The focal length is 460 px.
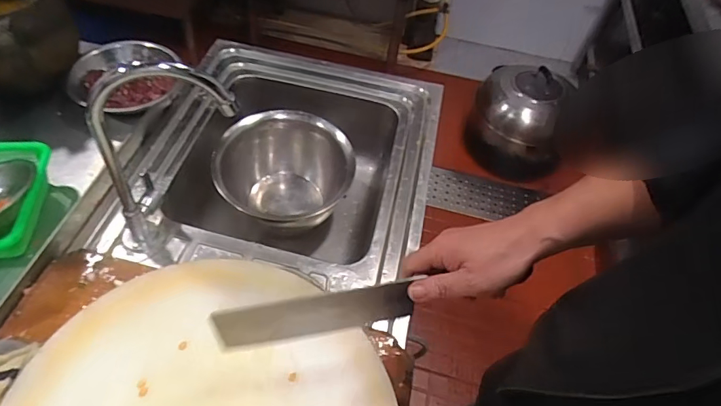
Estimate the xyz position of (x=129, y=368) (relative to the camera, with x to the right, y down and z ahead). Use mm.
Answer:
(-257, 184, 498)

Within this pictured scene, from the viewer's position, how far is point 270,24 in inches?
94.04

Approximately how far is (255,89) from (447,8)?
79.54 inches

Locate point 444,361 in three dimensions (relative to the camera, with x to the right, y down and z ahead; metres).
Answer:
(0.256, 0.486, 1.451)

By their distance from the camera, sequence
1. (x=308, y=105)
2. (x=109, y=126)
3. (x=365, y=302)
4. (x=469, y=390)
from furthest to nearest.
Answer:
(x=469, y=390) → (x=308, y=105) → (x=109, y=126) → (x=365, y=302)

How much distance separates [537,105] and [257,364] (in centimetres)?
162.1

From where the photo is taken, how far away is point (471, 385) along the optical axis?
4.709 ft

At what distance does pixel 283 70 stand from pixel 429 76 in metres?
1.737

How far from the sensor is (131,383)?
490mm

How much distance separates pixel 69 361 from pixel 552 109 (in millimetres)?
1771

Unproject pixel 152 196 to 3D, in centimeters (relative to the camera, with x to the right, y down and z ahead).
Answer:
(-31.3, -1.0, 66.7)

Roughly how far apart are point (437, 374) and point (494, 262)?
3.695 ft

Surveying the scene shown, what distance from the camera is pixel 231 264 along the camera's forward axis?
586 millimetres

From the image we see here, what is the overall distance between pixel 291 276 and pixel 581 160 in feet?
5.463

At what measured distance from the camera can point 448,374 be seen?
1.440m

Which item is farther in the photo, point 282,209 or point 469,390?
point 469,390

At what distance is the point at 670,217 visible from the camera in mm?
395

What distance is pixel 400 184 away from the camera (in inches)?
31.81

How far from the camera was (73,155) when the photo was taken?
68.5cm

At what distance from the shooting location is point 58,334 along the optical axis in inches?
20.04

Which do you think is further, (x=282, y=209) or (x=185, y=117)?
(x=282, y=209)

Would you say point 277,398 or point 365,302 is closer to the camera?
point 365,302

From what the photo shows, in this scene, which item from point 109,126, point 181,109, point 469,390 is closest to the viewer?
point 109,126
